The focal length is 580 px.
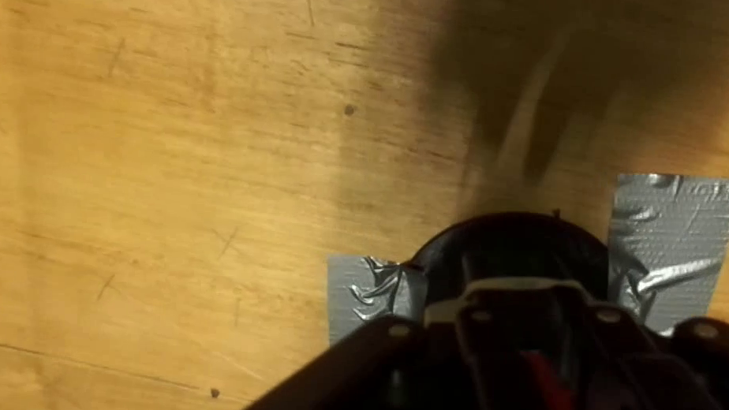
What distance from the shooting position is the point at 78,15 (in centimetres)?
22.7

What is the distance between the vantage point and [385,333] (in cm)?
11.8

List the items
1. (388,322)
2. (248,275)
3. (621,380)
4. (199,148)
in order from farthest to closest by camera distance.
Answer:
(248,275), (199,148), (388,322), (621,380)

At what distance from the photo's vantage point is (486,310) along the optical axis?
0.416ft

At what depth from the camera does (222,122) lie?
0.236m

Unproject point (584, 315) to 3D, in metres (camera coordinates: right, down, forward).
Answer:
(0.049, 0.025, 0.125)

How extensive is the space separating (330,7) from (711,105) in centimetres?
14.4

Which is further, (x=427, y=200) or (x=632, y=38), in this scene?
(x=427, y=200)

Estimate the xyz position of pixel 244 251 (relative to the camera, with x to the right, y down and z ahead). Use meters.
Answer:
(-0.052, 0.021, 0.260)

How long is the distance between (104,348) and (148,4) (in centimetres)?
16.8

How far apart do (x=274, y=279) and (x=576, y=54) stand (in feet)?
0.519

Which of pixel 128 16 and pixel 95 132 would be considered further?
pixel 95 132

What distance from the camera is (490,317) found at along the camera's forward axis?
0.406 ft

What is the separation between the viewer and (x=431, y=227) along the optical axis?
9.58 inches

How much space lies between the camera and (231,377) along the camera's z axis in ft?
0.957

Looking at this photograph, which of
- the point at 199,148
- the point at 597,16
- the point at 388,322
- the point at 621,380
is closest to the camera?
the point at 621,380

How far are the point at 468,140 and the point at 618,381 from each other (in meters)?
0.139

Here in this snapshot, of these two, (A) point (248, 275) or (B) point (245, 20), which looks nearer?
(B) point (245, 20)

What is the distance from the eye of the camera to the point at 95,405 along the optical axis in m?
0.310

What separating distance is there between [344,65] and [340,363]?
0.138 meters

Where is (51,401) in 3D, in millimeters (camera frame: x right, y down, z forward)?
(-161, 102, 313)

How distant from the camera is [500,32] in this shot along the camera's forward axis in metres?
0.206

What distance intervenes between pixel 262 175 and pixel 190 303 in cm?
7.7
